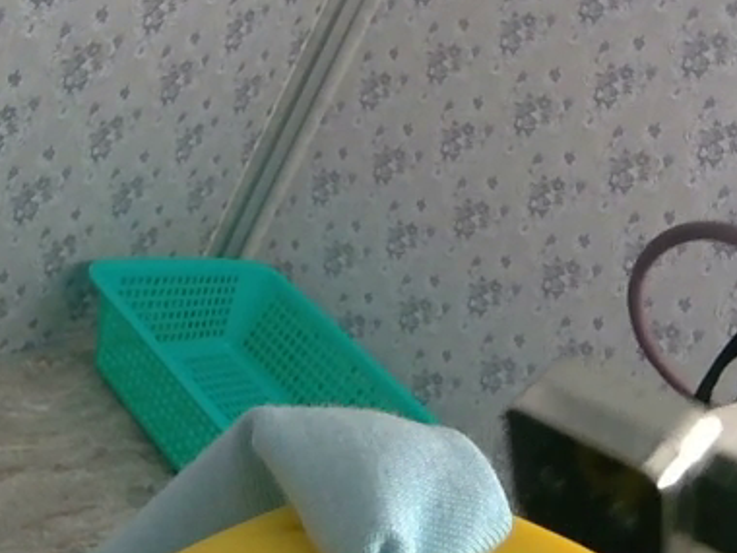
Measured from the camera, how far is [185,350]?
0.877 m

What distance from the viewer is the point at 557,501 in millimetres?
182

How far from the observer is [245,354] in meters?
0.925

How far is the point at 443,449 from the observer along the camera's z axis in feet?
0.264

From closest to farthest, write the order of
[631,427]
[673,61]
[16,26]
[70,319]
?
[631,427] < [16,26] < [673,61] < [70,319]

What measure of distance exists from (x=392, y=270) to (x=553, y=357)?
0.677 ft

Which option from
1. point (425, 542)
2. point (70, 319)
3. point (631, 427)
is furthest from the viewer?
point (70, 319)

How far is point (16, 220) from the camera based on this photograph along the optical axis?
66.8 centimetres

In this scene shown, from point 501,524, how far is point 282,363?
835mm

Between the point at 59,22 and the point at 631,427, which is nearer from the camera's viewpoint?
the point at 631,427

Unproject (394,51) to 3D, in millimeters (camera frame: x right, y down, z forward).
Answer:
(29, -255, 852)

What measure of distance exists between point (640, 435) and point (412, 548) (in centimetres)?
10.7

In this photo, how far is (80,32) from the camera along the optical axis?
23.72 inches

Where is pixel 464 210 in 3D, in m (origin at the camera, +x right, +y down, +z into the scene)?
(0.106, -0.073, 0.837)

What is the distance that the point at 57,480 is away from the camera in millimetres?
633

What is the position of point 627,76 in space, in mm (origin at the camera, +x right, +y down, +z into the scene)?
(257, -198, 744)

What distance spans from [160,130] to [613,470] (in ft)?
2.187

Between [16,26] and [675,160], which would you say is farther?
[675,160]

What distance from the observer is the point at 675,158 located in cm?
73.2

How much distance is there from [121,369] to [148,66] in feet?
0.938

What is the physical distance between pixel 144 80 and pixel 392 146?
0.293 meters

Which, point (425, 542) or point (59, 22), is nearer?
point (425, 542)

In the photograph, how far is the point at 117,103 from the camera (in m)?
0.681
